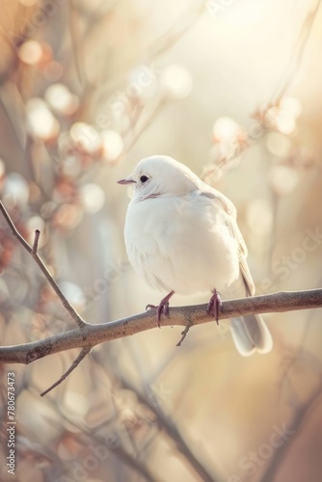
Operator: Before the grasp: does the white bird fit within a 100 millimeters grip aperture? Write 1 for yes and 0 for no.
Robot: 1
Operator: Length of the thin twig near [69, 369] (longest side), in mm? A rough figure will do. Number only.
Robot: 35
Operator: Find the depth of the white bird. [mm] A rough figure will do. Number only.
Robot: 544
